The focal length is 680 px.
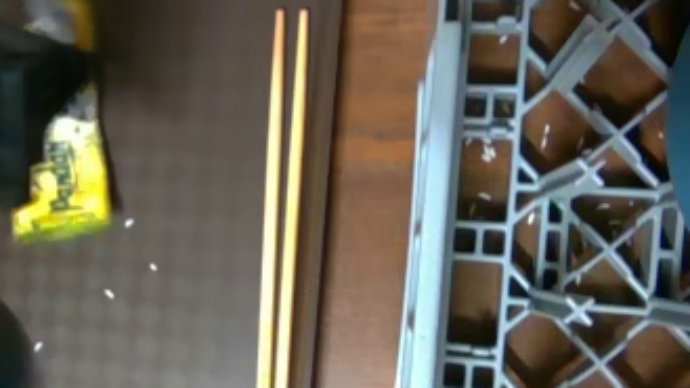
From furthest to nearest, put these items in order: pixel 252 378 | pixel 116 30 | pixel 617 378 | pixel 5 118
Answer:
pixel 116 30 > pixel 252 378 > pixel 617 378 > pixel 5 118

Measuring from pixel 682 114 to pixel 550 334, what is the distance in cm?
12.1

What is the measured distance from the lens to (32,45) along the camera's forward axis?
26.9 cm

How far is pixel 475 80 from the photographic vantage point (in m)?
0.360

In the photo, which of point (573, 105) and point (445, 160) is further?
point (573, 105)

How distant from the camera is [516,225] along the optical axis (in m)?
0.347

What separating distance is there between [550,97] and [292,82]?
130mm

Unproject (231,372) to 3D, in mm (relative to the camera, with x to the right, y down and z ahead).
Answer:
(-62, 98, 362)

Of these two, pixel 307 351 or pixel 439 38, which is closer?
pixel 439 38

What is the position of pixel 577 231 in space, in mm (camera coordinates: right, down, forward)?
(110, 19, 344)

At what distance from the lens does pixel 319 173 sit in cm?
36.5

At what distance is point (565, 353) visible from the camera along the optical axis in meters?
0.345

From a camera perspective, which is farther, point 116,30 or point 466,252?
point 116,30

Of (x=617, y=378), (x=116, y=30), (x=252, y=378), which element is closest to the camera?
(x=617, y=378)

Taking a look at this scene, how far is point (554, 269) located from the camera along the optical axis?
34.1 cm

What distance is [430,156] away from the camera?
0.266 metres

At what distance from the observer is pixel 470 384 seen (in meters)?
0.339

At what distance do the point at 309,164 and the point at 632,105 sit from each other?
0.521ft

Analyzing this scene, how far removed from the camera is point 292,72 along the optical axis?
37.4 cm

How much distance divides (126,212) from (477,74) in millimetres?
202

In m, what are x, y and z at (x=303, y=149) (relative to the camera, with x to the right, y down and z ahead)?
(-0.023, -0.023, 0.368)

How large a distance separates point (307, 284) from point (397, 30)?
14.2 centimetres

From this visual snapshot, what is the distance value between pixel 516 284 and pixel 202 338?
0.547 ft
